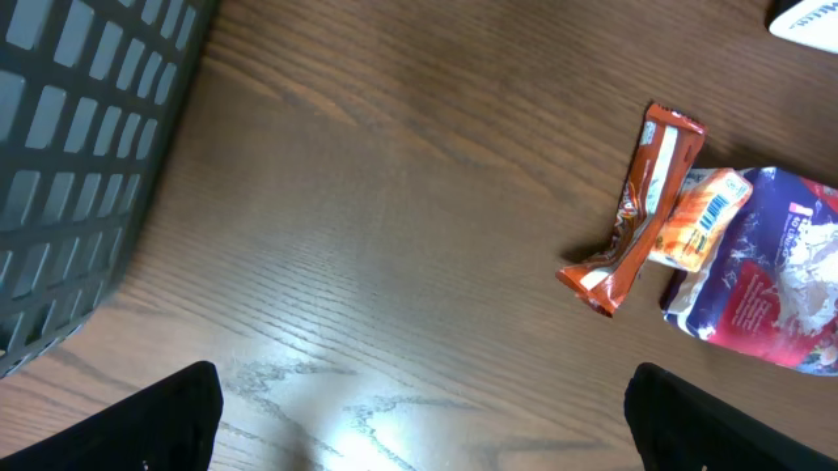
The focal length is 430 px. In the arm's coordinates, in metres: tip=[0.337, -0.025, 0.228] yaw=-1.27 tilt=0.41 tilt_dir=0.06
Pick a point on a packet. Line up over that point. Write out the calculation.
Packet: at (600, 279)
Where the gripper would land: (389, 260)
Error right in the picture ≈ 0.155 m
Error up in the picture ≈ -0.010 m
Picture right, in the arm's axes = (cos(yaw), sin(yaw)) = (cos(-1.27), sin(-1.27)) = (0.296, -0.955)
Picture up, in the arm's axes = (-sin(yaw), cos(yaw)) = (0.955, 0.296)
Move = error right * picture right + error up * picture up = 0.155 * (0.296, -0.955) + (-0.010) * (0.955, 0.296) = (0.036, -0.151) m
New position = tip + move = (0.337, -0.025) + (0.036, -0.151) = (0.373, -0.176) m
Distance to move = sqrt(0.036^2 + (-0.151)^2) = 0.155 m
Lined up to begin with (within 0.02 m)? 0.155 >= 0.02, so no
